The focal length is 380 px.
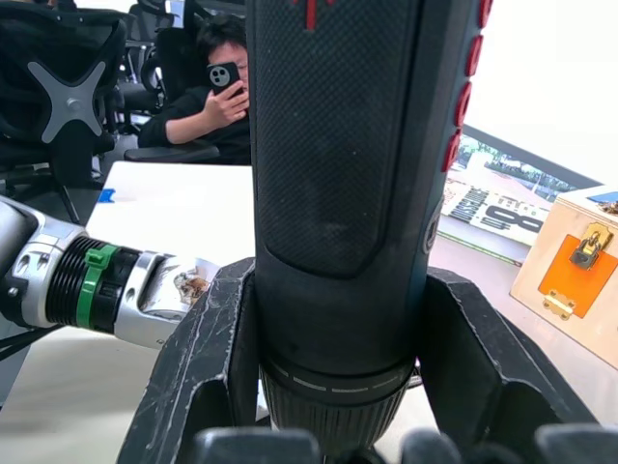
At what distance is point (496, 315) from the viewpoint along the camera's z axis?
6.8 cm

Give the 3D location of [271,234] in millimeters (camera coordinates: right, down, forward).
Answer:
(-7, 1, 68)

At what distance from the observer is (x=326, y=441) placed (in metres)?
0.086

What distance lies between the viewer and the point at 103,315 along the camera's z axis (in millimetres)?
216

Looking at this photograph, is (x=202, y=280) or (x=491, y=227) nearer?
(x=202, y=280)

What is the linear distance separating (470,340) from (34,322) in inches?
9.40

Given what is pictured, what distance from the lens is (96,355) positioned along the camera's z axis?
28.8 cm

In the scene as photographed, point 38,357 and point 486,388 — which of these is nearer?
point 486,388

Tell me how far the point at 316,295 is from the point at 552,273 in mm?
422

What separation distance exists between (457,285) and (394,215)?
0.085 feet

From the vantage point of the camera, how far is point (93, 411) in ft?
0.828

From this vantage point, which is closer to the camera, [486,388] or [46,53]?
[486,388]

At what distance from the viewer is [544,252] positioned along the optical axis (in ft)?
1.352

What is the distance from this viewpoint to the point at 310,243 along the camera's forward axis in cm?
6.4

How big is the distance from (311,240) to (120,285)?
0.637 ft

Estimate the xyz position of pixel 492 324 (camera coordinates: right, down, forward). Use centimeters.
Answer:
(3.1, 1.6, 6.6)

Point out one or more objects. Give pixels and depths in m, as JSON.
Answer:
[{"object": "phone", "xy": [220, 81], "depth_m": 0.892}]

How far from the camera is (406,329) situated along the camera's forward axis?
7.6cm
